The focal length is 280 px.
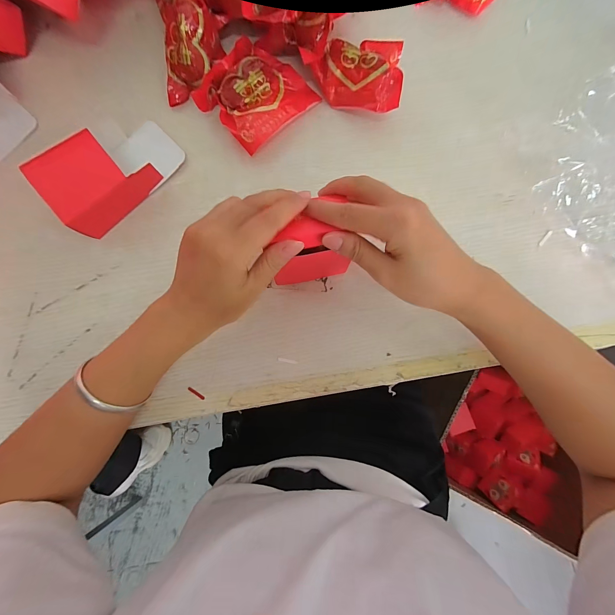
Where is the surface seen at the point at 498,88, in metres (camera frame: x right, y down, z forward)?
(0.213, -0.245, 0.317)

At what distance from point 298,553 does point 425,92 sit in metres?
0.454

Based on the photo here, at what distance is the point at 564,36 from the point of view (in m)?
0.320

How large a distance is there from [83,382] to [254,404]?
0.448 ft

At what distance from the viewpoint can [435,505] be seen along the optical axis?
337mm

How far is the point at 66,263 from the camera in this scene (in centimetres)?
29.5

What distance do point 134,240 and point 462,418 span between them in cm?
86.9

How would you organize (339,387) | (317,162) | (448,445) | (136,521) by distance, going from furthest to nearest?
1. (136,521)
2. (448,445)
3. (317,162)
4. (339,387)

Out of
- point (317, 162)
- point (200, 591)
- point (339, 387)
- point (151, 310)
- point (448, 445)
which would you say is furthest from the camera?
point (448, 445)

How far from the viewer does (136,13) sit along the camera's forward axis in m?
0.349

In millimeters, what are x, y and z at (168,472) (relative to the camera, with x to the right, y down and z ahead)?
(-486, 578, 993)

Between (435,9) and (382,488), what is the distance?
0.559 metres

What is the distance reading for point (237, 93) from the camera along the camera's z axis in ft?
0.964

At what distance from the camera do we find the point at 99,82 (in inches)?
12.99

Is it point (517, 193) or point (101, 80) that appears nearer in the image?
point (517, 193)

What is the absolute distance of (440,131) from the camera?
312 millimetres

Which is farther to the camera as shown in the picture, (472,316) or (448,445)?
(448,445)

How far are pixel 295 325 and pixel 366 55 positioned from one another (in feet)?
0.911

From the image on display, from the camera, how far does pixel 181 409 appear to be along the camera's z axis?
0.273m

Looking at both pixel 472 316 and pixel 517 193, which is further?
pixel 517 193

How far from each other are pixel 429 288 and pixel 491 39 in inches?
13.82

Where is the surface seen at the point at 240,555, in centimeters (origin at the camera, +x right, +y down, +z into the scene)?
(-4.5, 16.7, 19.1)

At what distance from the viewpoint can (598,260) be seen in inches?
10.74
